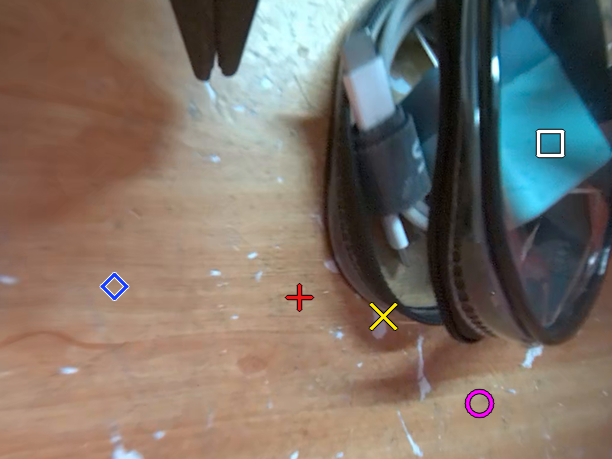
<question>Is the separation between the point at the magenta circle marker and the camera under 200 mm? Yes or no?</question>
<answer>Yes</answer>
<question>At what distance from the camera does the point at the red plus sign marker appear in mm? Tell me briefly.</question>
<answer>About 130 mm from the camera.</answer>
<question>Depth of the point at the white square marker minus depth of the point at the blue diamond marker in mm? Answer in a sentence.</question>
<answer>The point at the white square marker is 22 mm farther back.</answer>
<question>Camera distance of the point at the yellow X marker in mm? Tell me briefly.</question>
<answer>145 mm or so.</answer>
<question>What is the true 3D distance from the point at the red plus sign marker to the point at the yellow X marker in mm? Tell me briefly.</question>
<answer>About 33 mm.</answer>
